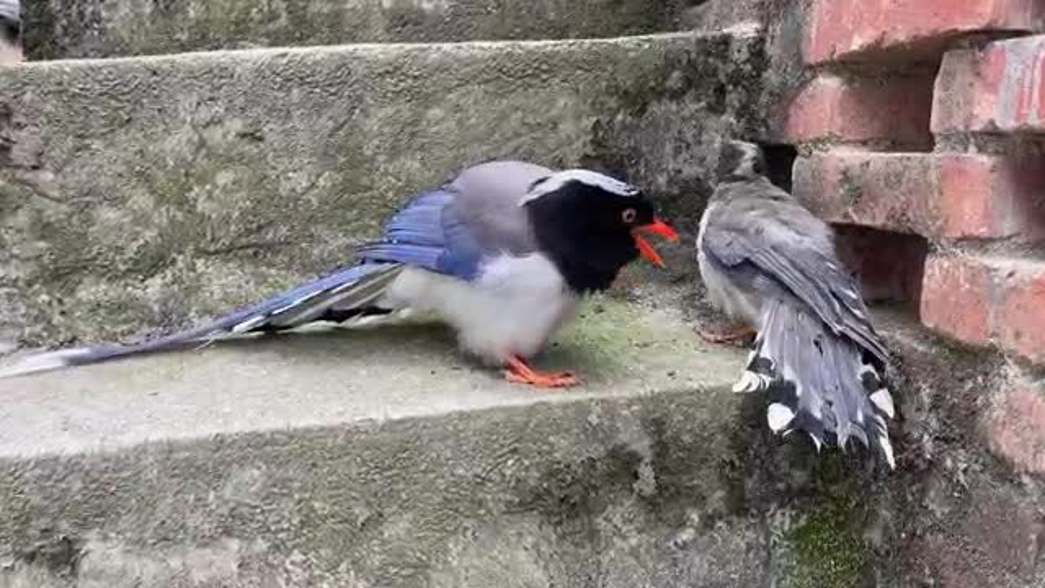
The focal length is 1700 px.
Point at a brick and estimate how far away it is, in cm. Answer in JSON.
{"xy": [864, 111], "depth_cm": 136.7}
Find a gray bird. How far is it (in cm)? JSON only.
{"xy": [792, 307], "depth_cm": 130.9}
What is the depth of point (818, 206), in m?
1.418
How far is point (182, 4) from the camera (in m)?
1.616
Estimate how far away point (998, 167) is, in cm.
118.4
